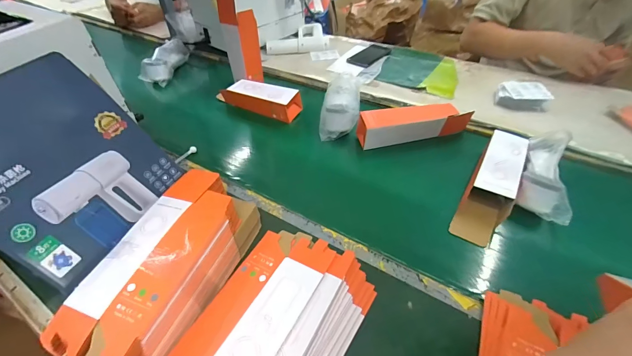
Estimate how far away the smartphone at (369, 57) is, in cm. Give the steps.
Edge pixels: (346, 62), (391, 49)
Real span across the view ≈ 14.6 cm
Span in pixels = sqrt((391 - 346)^2 + (62 - 49)^2) = 47 px
Focal length ≈ 320 px
Depth = focal length * real span / span in pixels = 320 * 14.6 / 47 = 99.4 cm
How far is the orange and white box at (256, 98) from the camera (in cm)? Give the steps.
Edge pixels: (229, 87), (302, 110)
Real span across the view ≈ 19.3 cm
Span in pixels = sqrt((302 - 229)^2 + (110 - 87)^2) = 77 px
Depth = focal length * real span / span in pixels = 320 * 19.3 / 77 = 80.2 cm
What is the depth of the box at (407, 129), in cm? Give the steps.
Edge pixels: (356, 132), (470, 118)
Real span across the view ≈ 24.9 cm
Span in pixels = sqrt((470 - 356)^2 + (132 - 118)^2) = 115 px
Depth = focal length * real span / span in pixels = 320 * 24.9 / 115 = 69.3 cm
